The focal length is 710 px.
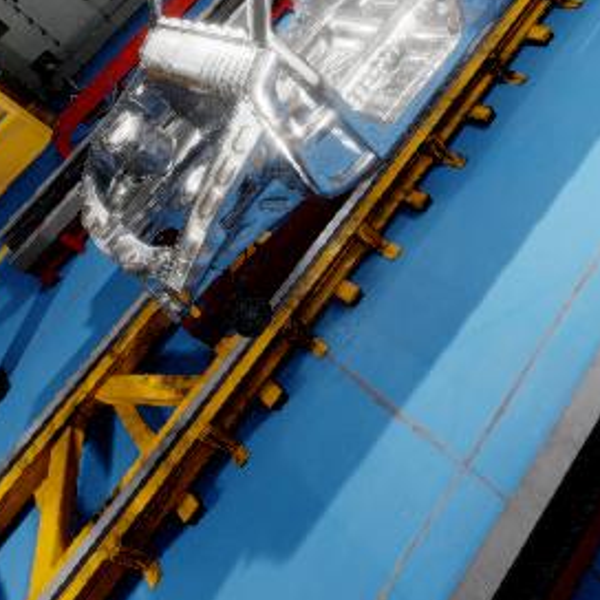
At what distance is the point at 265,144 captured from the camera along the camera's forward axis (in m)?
3.45

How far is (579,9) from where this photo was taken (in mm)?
3896

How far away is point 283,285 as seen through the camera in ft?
13.1

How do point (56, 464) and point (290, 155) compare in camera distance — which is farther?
point (56, 464)

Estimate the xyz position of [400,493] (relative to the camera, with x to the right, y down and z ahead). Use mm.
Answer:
(448, 791, 3179)

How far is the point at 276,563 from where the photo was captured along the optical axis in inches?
136

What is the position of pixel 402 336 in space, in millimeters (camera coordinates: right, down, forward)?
(525, 167, 3596)

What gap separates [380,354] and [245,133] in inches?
50.3

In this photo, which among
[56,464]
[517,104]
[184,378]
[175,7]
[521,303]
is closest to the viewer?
[521,303]

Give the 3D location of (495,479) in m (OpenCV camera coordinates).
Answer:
(0.79, 0.70, 2.90)

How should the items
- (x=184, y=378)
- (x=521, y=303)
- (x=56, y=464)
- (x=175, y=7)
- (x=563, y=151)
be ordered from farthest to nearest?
(x=175, y=7) → (x=56, y=464) → (x=184, y=378) → (x=563, y=151) → (x=521, y=303)

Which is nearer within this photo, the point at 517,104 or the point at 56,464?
the point at 517,104

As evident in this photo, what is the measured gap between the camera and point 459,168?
391 centimetres

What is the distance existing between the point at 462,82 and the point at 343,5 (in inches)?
60.1

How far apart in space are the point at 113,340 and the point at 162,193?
102 cm

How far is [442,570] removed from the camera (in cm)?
289

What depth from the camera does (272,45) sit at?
124 inches

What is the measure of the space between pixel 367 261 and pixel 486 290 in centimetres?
87

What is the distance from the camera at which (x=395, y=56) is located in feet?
14.0

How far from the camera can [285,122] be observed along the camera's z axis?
3255 mm

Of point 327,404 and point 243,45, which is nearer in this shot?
point 243,45

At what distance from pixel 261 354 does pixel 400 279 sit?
82 cm

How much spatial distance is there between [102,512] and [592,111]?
10.7ft
